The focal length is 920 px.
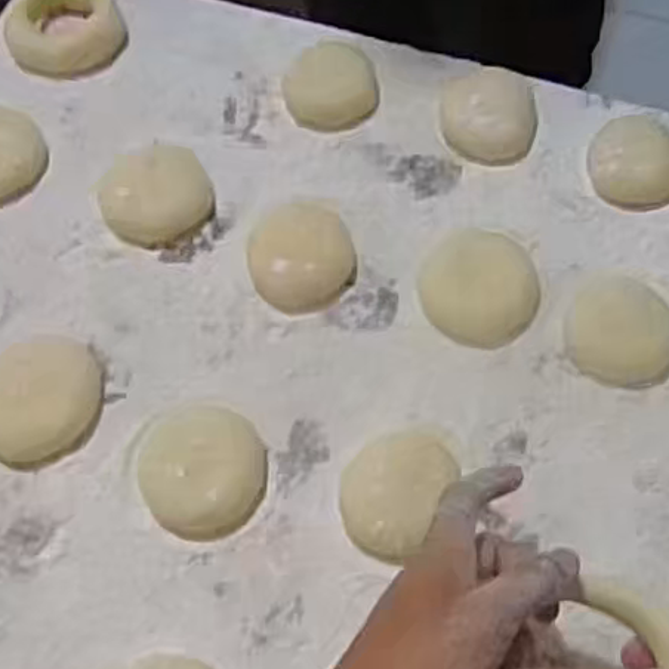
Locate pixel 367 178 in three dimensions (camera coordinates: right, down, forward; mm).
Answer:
(21, -93, 553)

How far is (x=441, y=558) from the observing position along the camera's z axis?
0.366m

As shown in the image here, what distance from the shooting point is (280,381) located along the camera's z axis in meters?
0.500

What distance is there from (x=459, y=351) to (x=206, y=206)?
6.72 inches

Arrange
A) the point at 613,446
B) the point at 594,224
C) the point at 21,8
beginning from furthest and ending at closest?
the point at 21,8, the point at 594,224, the point at 613,446

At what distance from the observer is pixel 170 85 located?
1.955ft

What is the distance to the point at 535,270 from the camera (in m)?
0.517

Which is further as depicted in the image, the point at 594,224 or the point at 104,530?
the point at 594,224

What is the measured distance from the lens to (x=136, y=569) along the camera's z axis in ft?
1.520

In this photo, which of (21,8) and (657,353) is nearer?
(657,353)

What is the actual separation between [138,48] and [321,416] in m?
0.278

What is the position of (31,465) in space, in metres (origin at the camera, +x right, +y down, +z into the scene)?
(-0.151, 0.066, 0.494)

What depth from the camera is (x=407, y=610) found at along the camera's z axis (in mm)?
351

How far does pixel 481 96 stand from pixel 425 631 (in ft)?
1.094

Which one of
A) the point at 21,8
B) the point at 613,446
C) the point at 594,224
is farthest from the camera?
the point at 21,8

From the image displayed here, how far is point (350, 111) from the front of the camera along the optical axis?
1.873ft

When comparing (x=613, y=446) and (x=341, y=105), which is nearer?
(x=613, y=446)

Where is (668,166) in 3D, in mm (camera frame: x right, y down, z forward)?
(197, -100, 525)

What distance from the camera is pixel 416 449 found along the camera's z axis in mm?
452

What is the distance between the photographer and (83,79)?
0.605m

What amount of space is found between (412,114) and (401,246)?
0.302ft

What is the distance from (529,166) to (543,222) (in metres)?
0.041

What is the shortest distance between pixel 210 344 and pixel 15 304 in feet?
0.368
